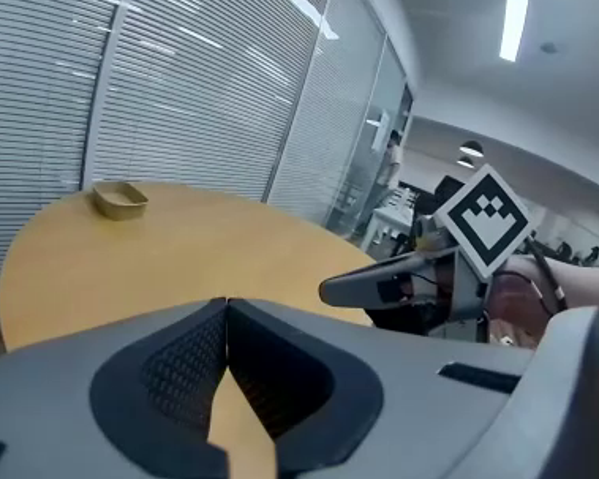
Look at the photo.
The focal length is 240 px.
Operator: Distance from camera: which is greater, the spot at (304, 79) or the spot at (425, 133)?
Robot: The spot at (425, 133)
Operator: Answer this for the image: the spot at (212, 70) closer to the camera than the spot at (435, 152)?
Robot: Yep
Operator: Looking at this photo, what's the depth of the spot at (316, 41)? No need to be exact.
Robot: Approx. 1.3 metres
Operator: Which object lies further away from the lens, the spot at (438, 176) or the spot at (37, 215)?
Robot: The spot at (438, 176)
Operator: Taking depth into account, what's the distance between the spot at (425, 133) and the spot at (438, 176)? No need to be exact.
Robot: Approx. 0.8 metres
